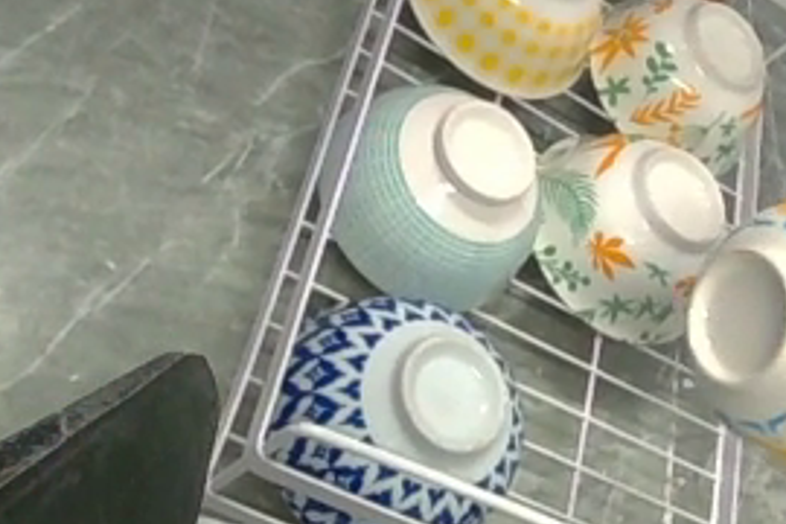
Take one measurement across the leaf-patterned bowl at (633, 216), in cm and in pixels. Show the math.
Real span ≈ 9.5 cm
Edge pixels: (583, 315), (654, 143)
Span in pixels = √((654 - 583)² + (315 - 143)²) = 186 px
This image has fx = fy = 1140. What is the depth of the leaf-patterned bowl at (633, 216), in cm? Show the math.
Depth = focal length × real span / span in pixels = 1140 × 9.5 / 186 = 58.2 cm
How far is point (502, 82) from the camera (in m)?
0.600
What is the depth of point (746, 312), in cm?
43.1
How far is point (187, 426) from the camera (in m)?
0.138
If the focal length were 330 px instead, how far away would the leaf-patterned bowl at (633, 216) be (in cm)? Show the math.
Depth = focal length × real span / span in pixels = 330 × 9.5 / 186 = 16.9 cm
